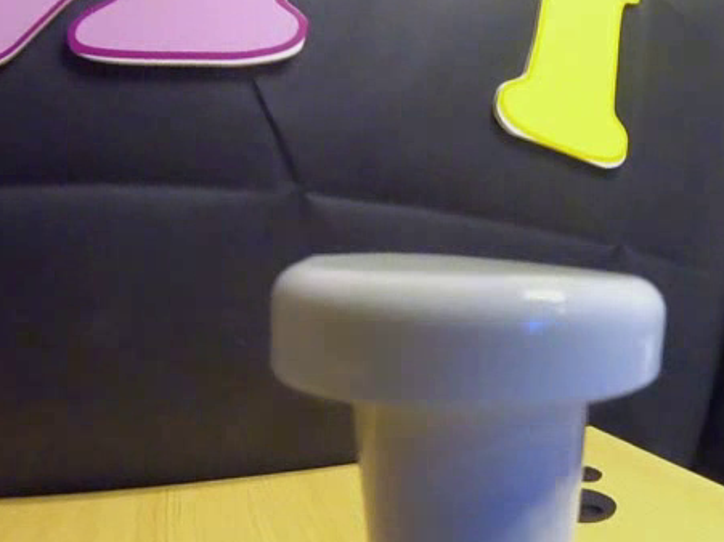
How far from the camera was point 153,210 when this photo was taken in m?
0.301

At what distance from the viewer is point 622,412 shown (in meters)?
0.495

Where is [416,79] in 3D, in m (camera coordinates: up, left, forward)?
(0.165, -0.032, 0.361)

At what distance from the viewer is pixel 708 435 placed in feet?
1.895

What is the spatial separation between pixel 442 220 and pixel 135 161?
0.220 m

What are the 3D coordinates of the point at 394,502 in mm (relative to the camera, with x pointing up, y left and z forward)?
(-30, -3, 53)

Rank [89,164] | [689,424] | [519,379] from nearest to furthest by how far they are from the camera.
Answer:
[519,379], [89,164], [689,424]

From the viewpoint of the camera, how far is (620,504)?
322 mm

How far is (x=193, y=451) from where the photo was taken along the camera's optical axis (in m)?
0.333

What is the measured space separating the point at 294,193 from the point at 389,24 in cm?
16.5

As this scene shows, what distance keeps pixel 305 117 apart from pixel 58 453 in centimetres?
30.2

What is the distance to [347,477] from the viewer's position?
14.99 inches

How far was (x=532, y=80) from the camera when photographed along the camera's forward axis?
15.88 inches

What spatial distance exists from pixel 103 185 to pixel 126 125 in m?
0.043

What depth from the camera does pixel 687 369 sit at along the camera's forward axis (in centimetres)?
53.7

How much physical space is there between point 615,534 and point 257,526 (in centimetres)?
25.2

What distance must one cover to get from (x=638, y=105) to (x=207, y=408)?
0.505 m

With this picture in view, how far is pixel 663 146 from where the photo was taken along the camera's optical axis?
1.572 ft

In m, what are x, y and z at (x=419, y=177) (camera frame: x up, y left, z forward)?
(0.078, -0.039, 0.368)

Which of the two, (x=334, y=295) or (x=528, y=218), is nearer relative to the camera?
(x=334, y=295)

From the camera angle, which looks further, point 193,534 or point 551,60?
point 551,60

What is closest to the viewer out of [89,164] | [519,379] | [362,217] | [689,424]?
[519,379]

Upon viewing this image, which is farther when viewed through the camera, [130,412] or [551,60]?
[551,60]
